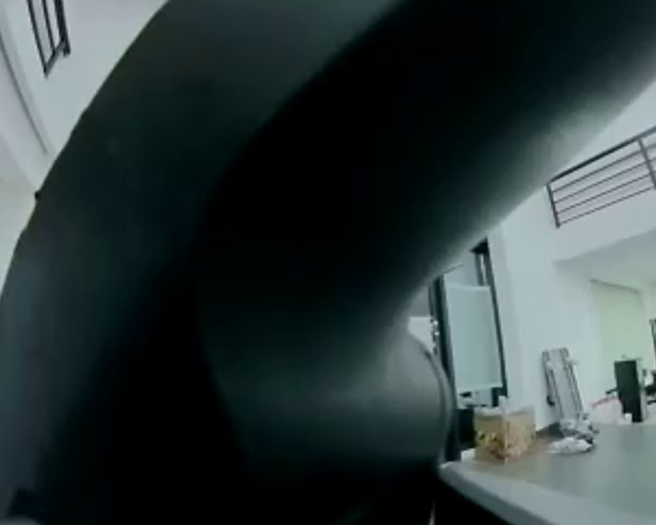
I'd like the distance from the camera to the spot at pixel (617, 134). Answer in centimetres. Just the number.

341.7

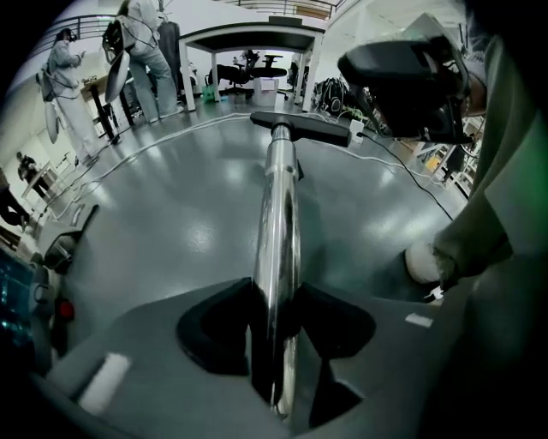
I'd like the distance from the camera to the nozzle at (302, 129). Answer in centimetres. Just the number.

21.8

